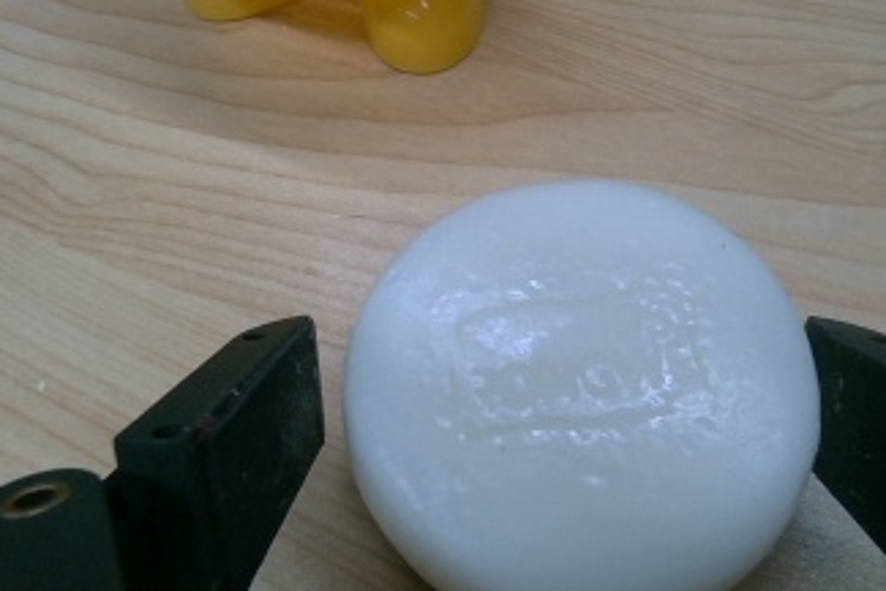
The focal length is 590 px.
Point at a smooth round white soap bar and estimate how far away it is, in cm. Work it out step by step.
Location: (584, 401)
Edge pixels: (347, 409), (816, 409)
Span in the image = 816 - 347 = 469 px
Physical span ≈ 5.7 cm
Depth = focal length × physical span / span in the image = 590 × 5.7 / 469 = 7.2 cm
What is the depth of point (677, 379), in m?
0.067
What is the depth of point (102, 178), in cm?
13.9
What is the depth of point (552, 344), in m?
0.068
